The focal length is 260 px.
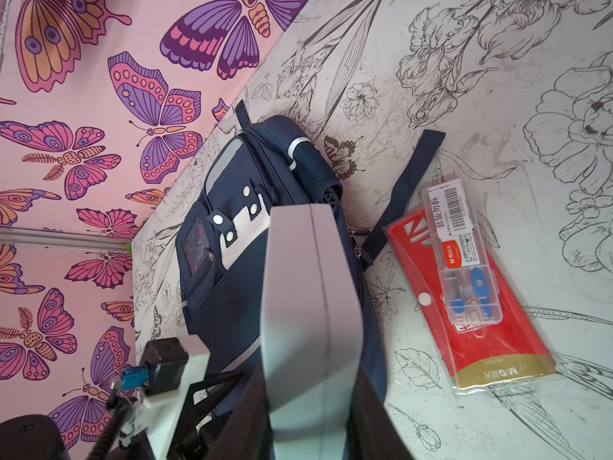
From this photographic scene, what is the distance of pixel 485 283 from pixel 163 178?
0.78 m

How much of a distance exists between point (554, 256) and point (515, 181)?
2.69 inches

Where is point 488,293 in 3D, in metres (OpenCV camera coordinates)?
(0.157, 0.051, 0.223)

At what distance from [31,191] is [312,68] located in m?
0.73

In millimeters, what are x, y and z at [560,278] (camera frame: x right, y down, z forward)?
(210, 37, 213)

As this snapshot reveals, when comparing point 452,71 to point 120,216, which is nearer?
point 452,71

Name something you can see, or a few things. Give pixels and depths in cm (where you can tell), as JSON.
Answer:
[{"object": "clear box", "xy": [461, 255]}, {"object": "loose strap", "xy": [405, 186], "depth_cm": 29.2}]

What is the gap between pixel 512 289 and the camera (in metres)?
0.23

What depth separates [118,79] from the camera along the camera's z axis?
499mm

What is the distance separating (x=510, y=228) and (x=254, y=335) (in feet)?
0.94

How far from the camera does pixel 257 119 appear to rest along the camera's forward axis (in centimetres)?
50.8

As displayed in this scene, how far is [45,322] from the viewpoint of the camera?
2.218ft

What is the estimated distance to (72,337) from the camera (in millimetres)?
701

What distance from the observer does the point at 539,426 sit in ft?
0.69

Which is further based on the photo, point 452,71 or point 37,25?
point 37,25

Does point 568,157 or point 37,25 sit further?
point 37,25

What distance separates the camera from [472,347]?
238 millimetres

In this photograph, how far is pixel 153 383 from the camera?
221 mm
